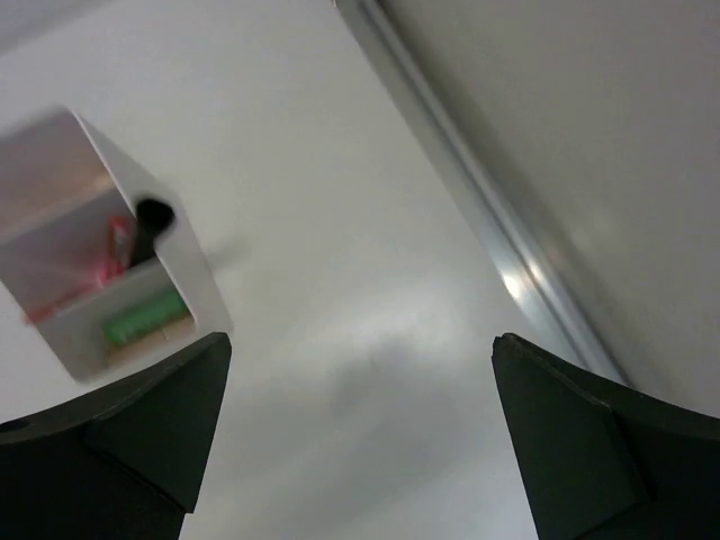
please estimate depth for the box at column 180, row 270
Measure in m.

Depth: 0.307 metres.

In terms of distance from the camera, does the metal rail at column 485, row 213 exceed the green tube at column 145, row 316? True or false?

True

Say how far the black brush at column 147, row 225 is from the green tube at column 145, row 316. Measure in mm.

Around 102 millimetres, point to point.

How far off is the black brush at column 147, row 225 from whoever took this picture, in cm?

It's 25.7 centimetres away.

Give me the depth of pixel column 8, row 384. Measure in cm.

Somewhere near 36.6 centimetres.

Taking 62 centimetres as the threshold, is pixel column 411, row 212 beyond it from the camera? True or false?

False

